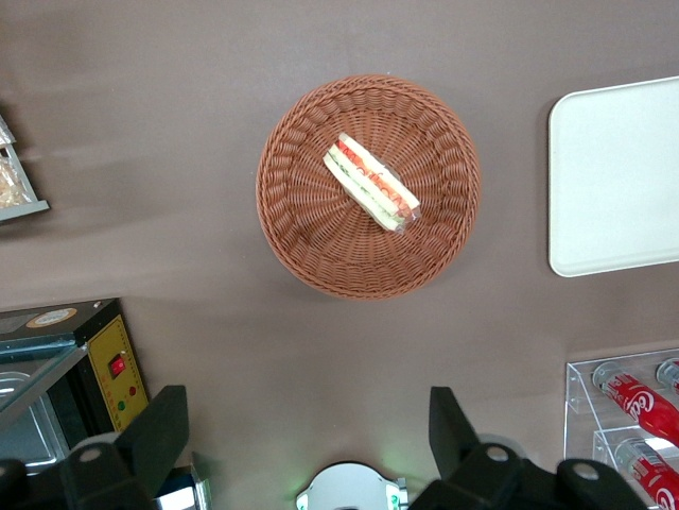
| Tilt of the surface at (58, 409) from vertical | 78° |
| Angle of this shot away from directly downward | 16° |
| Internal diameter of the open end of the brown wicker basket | 275 millimetres |
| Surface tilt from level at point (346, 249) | 2° |
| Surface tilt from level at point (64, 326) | 89° |
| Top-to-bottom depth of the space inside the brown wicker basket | 47 millimetres |
